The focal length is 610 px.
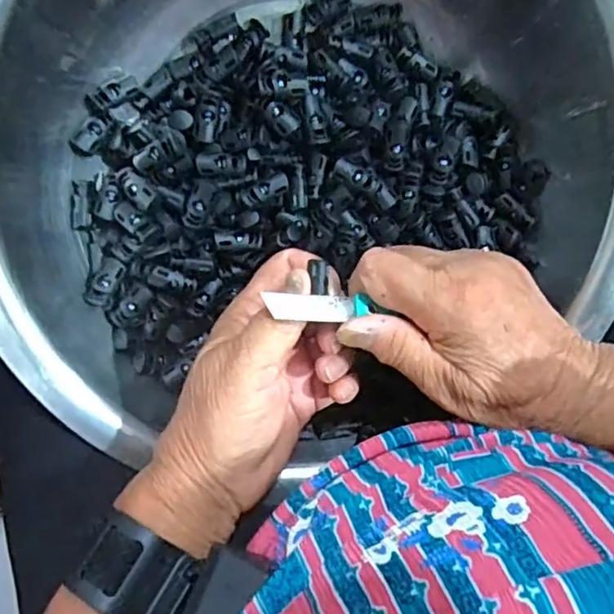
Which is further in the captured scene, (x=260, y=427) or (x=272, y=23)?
(x=272, y=23)

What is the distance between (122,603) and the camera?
9.80 inches

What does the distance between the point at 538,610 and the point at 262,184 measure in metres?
0.244

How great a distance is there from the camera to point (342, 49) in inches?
13.31

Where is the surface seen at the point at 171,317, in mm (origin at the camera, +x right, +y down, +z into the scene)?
(-77, 6, 349)

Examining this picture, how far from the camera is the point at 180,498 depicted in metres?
0.270

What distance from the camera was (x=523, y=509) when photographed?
0.211 metres

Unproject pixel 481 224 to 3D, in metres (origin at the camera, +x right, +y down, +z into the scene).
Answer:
(0.102, -0.048, 0.358)

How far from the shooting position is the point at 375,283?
0.928 ft

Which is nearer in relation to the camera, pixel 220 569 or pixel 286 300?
pixel 220 569

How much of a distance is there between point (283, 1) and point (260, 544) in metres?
0.287

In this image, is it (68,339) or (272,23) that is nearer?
(68,339)

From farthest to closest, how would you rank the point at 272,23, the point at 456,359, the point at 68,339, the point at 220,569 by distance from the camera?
the point at 272,23, the point at 68,339, the point at 456,359, the point at 220,569

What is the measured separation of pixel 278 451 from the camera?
313 millimetres

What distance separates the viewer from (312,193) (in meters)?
0.355

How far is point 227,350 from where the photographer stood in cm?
28.2

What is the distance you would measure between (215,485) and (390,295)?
0.383 feet

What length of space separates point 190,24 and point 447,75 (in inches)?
5.83

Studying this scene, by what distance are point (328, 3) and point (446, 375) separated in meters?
0.215

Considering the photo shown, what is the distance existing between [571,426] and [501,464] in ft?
0.183

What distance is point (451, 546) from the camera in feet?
0.665

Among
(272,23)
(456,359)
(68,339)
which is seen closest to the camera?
(456,359)

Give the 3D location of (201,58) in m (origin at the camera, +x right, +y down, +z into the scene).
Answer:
(-0.059, -0.139, 0.343)
